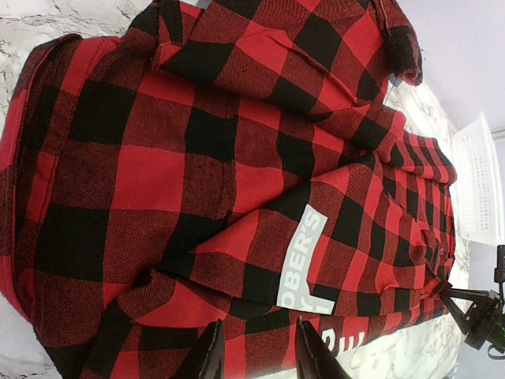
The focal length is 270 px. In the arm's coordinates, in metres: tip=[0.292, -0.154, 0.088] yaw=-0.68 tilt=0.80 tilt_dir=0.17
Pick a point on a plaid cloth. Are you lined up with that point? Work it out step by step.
Plaid cloth: at (170, 149)
Where the gripper would land if lowered vertically: (210, 306)
Error right in the image ≈ -0.016 m
Error up in the image ≈ 0.088 m
Image right, in the arm's axes = (cos(yaw), sin(yaw)) = (cos(-0.68), sin(-0.68)) = (0.778, -0.629)
Image up, in the arm's axes = (-sin(yaw), cos(yaw)) = (0.629, 0.778)
Move = error right * image right + error up * image up = -0.016 * (0.778, -0.629) + 0.088 * (0.629, 0.778) = (0.043, 0.079) m
Target = tip + move = (0.292, -0.154) + (0.043, 0.079) = (0.335, -0.075) m
Distance to move = sqrt(0.043^2 + 0.079^2) = 0.090 m
Lined up (within 0.02 m)? 0.090 >= 0.02, so no
